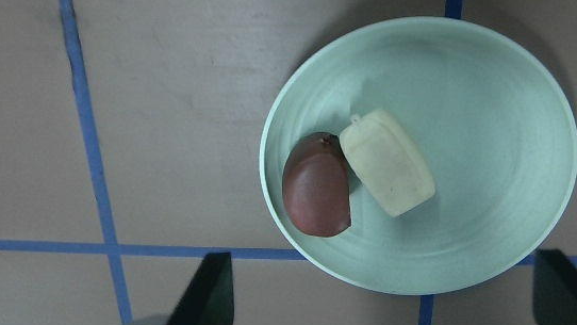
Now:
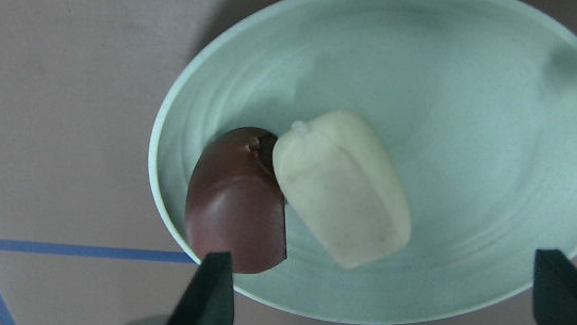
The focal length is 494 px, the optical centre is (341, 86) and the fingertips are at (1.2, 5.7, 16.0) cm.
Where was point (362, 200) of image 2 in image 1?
[399, 161]
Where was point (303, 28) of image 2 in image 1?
[353, 60]
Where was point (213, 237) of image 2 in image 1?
[302, 199]
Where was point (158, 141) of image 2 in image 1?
[266, 137]
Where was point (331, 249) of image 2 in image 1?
[382, 201]
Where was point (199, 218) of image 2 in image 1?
[292, 186]
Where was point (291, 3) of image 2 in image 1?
[345, 38]
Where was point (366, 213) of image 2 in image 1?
[402, 170]
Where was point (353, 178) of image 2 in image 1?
[392, 145]
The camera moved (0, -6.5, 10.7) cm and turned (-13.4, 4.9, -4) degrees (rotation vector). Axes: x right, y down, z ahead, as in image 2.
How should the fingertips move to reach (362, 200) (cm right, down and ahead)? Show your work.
Same point in image 1: (399, 161)
Lens distortion: small
Corrected for the turn = (399, 161) rotated by (13.4, -4.9, 4) degrees = (355, 47)
Parallax in y = 47 − 200 = -153 px
Pixels from centre = 47 − 86 = -39 px
Depth = (focal length × move down − pixels from centre × move ahead) / parallax = (494 × (-6.5) − (-39) × 10.7) / (-153) = (-3211 − (-417.3)) / (-153) = -2793.7 / (-153) = 18.3 cm
Right of the camera = (x − centre x) × depth / focal length = (362 − 341) × 18.3 / 494 = 0.8 cm
Down from the camera = (y − centre y) × depth / focal length = (200 − 86) × 18.3 / 494 = 4.2 cm
Offset = (right, down, depth) − fingertips = (0.8, 4.2, 18.3) − (1.2, 5.7, 16.0) = (-0.4, -1.5, 2.3) cm
Is that point where the fingertips would close? no
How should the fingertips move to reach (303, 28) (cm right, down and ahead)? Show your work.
Same point in image 1: (353, 60)
Lens distortion: small
Corrected for the turn = (353, 60) rotated by (13.4, -4.9, 4) degrees = (316, -60)
Parallax in y = -60 − 28 = -88 px
Pixels from centre = -60 − 86 = -146 px
Depth = (focal length × move down − pixels from centre × move ahead) / parallax = (494 × (-6.5) − (-146) × 10.7) / (-88) = (-3211 − (-1562.2)) / (-88) = -1648.8 / (-88) = 18.7 cm
Right of the camera = (x − centre x) × depth / focal length = (303 − 341) × 18.7 / 494 = -1.4 cm
Down from the camera = (y − centre y) × depth / focal length = (28 − 86) × 18.7 / 494 = -2.2 cm
Offset = (right, down, depth) − fingertips = (-1.4, -2.2, 18.7) − (1.2, 5.7, 16.0) = (-2.6, -7.9, 2.7) cm
Is that point where the fingertips would close? no
